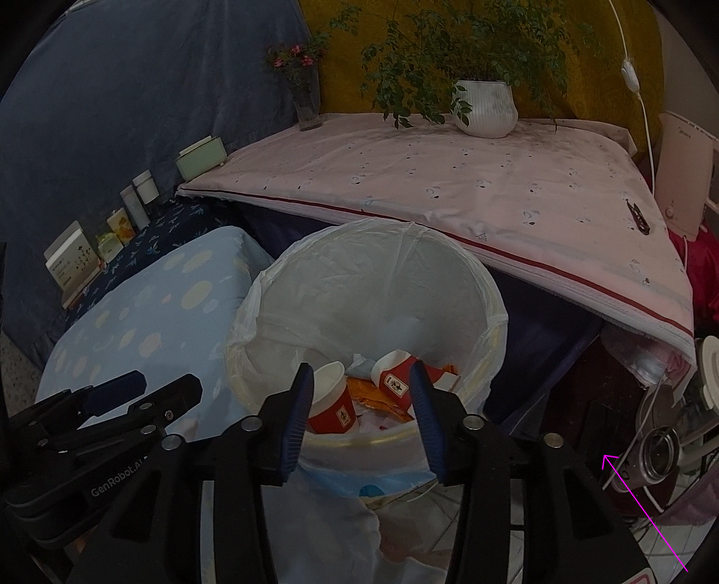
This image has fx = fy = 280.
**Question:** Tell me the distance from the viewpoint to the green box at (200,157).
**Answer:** 76.2 cm

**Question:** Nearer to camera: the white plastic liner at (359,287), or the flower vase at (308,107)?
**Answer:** the white plastic liner

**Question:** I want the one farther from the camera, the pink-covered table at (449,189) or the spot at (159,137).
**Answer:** the spot at (159,137)

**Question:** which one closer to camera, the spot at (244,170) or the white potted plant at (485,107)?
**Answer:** the white potted plant at (485,107)

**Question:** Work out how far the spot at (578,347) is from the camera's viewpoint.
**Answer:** 36.8 cm

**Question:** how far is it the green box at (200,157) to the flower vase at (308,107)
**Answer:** 46.7 cm

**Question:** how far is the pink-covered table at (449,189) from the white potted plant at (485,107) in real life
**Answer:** 32.0 cm

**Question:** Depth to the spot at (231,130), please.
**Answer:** 91.7 cm

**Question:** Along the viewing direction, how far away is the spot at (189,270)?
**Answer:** 38.3 cm

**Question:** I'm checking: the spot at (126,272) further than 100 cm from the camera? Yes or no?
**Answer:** no

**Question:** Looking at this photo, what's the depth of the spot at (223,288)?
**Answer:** 32.5 cm

